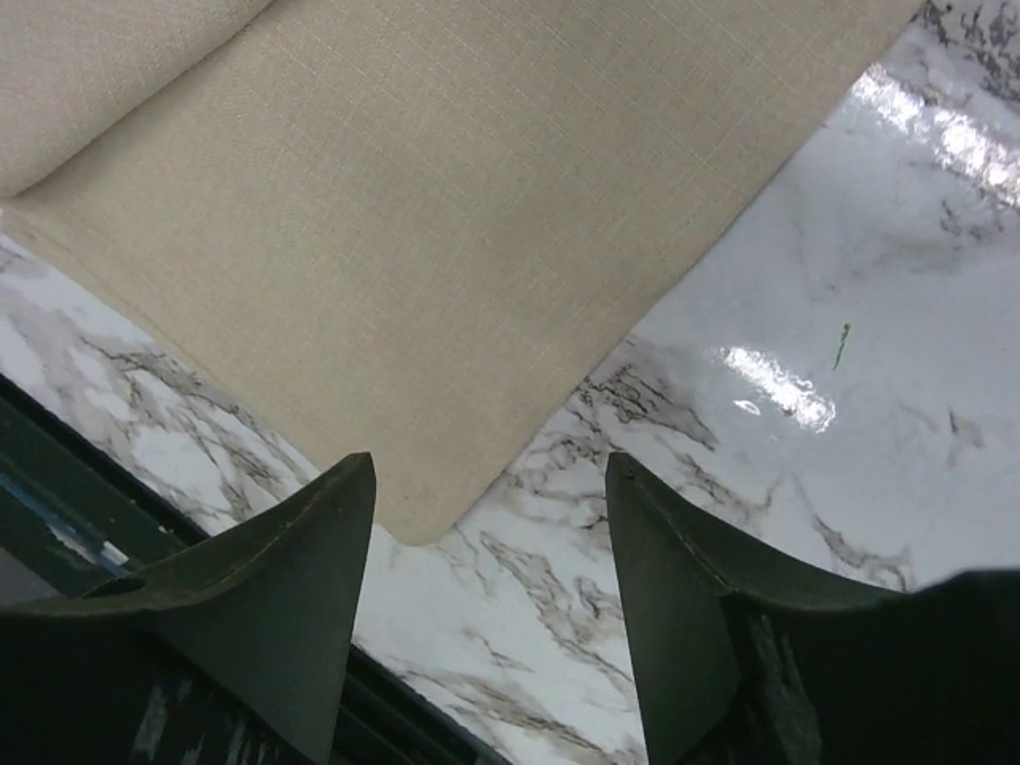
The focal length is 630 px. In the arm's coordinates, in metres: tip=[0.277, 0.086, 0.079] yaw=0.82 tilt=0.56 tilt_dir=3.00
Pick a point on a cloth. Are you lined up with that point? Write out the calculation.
Cloth: pixel (394, 215)
Going straight down, the gripper lands at: (562, 367)
Offset right in the picture ≈ -0.058 m
Offset up in the picture ≈ 0.046 m
Picture right, in the arm's axes = (cos(yaw), sin(yaw)) = (cos(0.82), sin(0.82)) = (0.682, 0.731)
Picture up, in the arm's axes = (-sin(yaw), cos(yaw)) = (-0.731, 0.682)
Move = offset right × picture right + offset up × picture up = -0.058 × (0.682, 0.731) + 0.046 × (-0.731, 0.682) = (-0.073, -0.011) m
Goal = tip + move = (0.277, 0.086) + (-0.073, -0.011) = (0.204, 0.075) m
Distance to move = √((-0.073)² + (-0.011)²) = 0.074 m
Lined up (within 0.02 m)? 0.074 ≥ 0.02, so no
